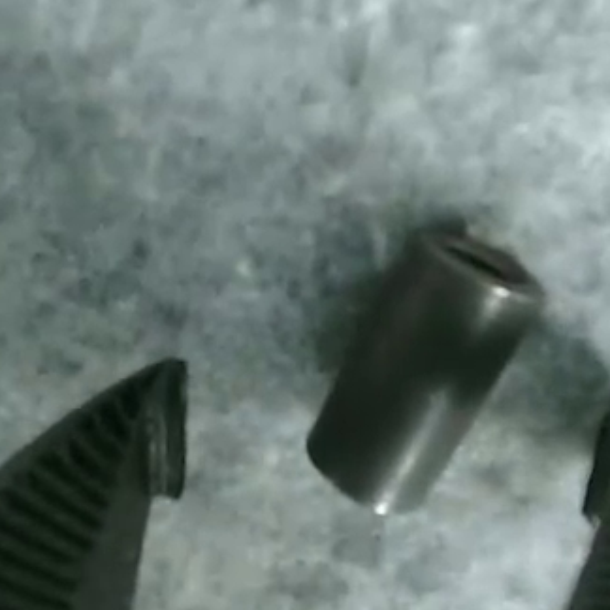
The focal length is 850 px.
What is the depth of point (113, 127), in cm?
11.7
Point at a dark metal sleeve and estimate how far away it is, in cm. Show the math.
Position in the image: (447, 322)
Edges: (342, 490), (491, 248)
Size in pixels = sqrt((491 - 342)^2 + (490 - 248)^2) = 284 px
True size: about 3.7 cm
Depth = focal length * true size / size in pixels = 850 * 3.7 / 284 = 11.1 cm
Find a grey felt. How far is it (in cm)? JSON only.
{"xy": [40, 85], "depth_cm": 11.7}
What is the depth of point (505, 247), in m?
0.11
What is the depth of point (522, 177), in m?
0.11
